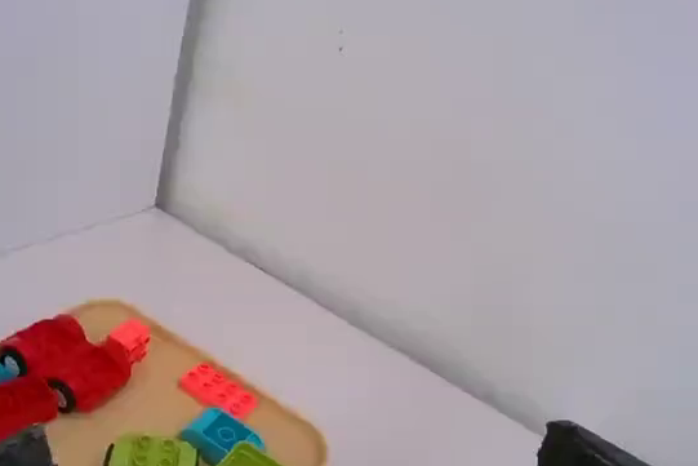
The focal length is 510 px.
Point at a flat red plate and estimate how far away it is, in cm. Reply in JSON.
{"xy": [219, 391], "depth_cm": 43.7}
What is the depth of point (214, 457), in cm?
37.4
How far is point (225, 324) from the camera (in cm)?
53.4
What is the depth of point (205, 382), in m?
0.437
